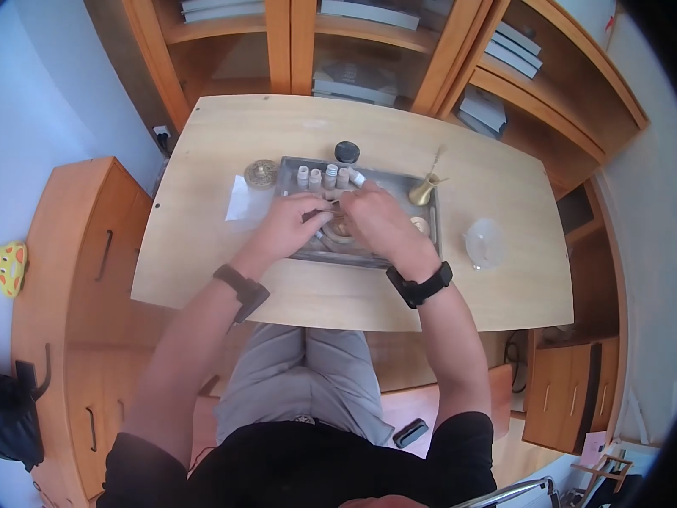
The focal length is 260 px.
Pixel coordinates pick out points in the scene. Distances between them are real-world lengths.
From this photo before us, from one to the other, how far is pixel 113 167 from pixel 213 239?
54.3 centimetres

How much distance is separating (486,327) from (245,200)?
517 millimetres

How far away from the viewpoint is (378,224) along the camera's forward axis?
327 mm

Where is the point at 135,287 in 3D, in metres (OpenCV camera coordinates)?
(-0.373, 0.061, 0.373)

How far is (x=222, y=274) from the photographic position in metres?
0.333

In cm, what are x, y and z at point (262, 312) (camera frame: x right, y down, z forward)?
(-12.6, 9.8, 41.7)

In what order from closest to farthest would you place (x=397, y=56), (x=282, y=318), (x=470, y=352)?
(x=470, y=352)
(x=282, y=318)
(x=397, y=56)

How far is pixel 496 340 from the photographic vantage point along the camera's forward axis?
1.185 meters

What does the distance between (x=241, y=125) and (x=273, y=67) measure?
0.586 feet

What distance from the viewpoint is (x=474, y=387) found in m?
0.282

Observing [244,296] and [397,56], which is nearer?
[244,296]

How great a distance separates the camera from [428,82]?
0.511m

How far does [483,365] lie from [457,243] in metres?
0.283

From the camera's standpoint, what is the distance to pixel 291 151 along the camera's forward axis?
50.3 centimetres

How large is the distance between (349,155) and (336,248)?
18.0cm

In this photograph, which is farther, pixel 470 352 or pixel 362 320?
pixel 362 320

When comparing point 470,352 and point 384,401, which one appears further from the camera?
point 384,401

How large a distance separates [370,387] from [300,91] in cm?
74.6

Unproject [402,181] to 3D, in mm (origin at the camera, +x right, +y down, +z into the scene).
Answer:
(133, -148, 514)

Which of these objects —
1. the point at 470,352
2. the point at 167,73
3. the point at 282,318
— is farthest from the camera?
the point at 167,73

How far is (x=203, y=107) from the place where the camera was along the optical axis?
20.10 inches

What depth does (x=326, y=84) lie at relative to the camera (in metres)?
0.677

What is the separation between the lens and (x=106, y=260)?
22.52 inches
